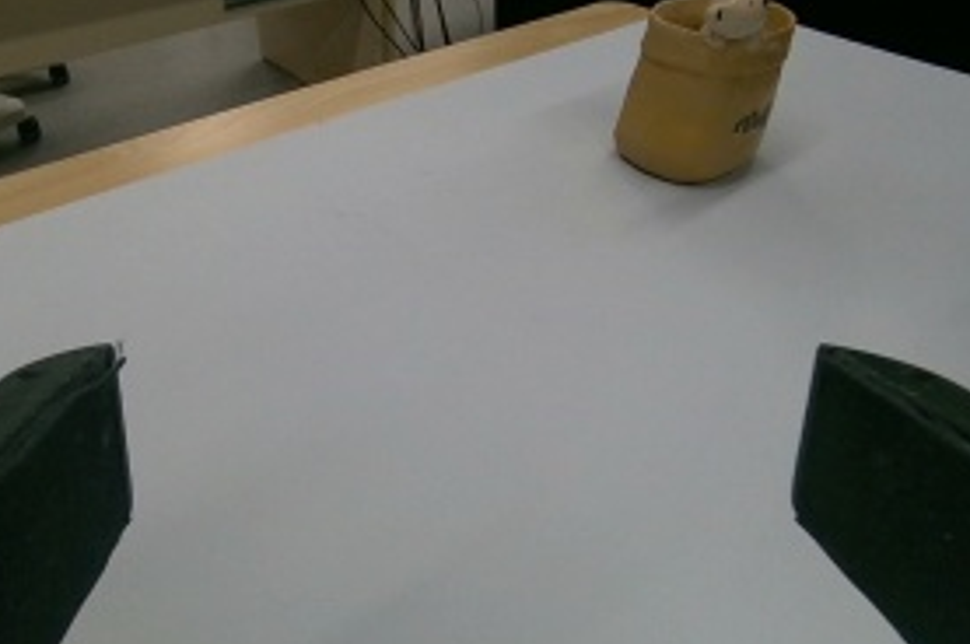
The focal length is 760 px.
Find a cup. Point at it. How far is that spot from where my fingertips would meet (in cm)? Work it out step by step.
Where the fingertips would meet: at (451, 379), depth ≈ 11.2 cm
Cup: at (705, 89), depth ≈ 37.5 cm
Forward = object depth − fingertip depth = 37.5 − 11.2 = 26.3 cm
Right of the fingertips ≈ 15.2 cm
Down from the fingertips ≈ -12.8 cm
Distance = √(forward² + right² + down²) = √(26.3² + 15.2² + (-12.8)²) = 33.0 cm
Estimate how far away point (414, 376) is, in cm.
29.8
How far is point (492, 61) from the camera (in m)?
0.596
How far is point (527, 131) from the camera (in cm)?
45.9
